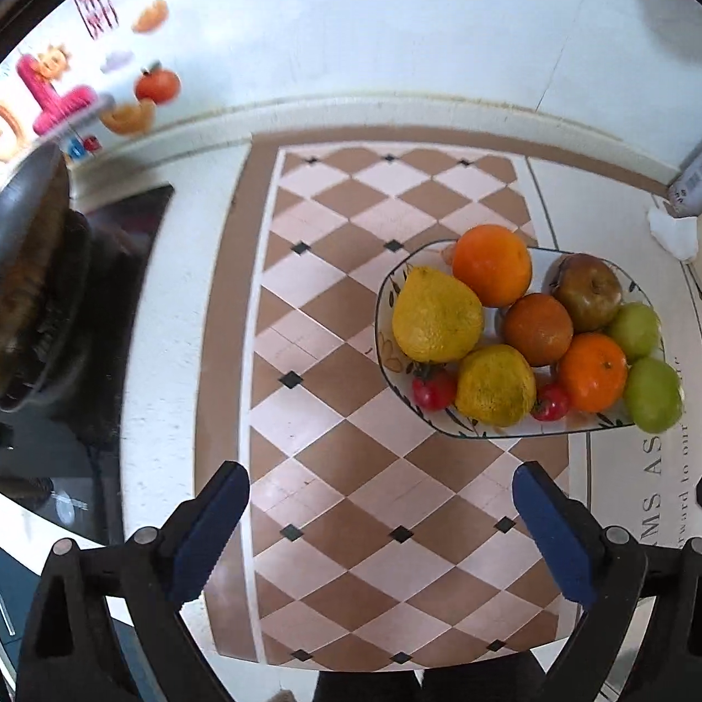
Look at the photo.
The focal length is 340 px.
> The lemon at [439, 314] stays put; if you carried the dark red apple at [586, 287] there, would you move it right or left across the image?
left
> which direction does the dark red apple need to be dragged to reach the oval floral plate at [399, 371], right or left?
left
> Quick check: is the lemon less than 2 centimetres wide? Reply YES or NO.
NO
